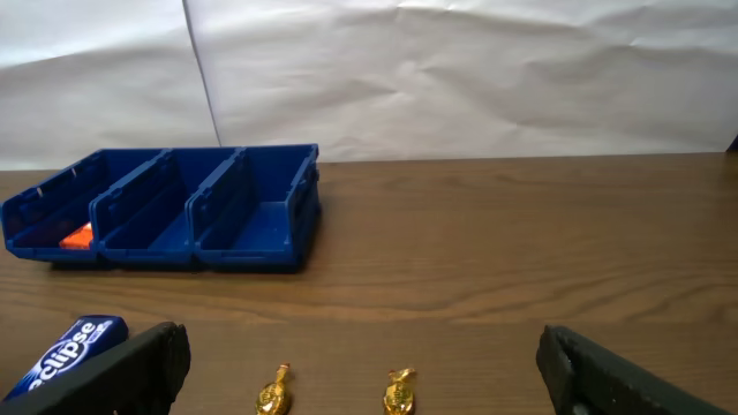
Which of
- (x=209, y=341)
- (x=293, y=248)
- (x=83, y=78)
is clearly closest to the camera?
(x=209, y=341)

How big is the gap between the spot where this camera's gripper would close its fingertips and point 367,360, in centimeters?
20.8

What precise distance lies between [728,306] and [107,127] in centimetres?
80.8

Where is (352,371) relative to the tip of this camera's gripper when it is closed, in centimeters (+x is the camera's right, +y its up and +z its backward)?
(-1.1, -8.9, -18.2)

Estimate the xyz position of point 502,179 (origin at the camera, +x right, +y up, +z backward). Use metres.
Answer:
(0.194, 0.046, -0.541)

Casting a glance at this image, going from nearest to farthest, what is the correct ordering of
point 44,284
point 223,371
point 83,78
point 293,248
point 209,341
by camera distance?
1. point 223,371
2. point 209,341
3. point 293,248
4. point 44,284
5. point 83,78

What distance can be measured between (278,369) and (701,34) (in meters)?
0.659

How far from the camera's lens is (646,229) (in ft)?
1.370

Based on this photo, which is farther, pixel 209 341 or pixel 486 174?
pixel 486 174

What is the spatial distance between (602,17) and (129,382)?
24.30 inches

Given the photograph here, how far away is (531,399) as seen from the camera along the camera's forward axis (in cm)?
25.6

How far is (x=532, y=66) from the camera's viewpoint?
0.520 metres

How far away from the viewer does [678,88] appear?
53.5 cm

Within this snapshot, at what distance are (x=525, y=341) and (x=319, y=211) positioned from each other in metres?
0.275

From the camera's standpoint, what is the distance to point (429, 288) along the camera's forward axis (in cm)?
35.4

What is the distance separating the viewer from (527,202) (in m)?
0.481

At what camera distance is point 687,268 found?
14.21 inches

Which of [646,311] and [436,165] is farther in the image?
[436,165]

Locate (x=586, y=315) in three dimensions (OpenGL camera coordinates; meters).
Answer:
(0.186, -0.088, -0.318)

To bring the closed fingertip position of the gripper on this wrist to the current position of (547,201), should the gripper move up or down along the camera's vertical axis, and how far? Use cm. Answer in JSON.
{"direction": "up", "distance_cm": 4.3}

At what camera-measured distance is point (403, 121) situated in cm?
56.4

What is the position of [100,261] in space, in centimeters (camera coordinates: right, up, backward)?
(-26.8, -5.0, -37.8)

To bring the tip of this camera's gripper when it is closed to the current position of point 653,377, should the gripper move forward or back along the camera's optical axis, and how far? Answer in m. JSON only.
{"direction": "back", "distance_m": 0.031}

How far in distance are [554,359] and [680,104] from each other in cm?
64.3

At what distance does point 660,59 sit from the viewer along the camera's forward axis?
0.515 meters

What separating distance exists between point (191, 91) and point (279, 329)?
0.410 m

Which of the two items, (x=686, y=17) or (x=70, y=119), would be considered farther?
(x=70, y=119)
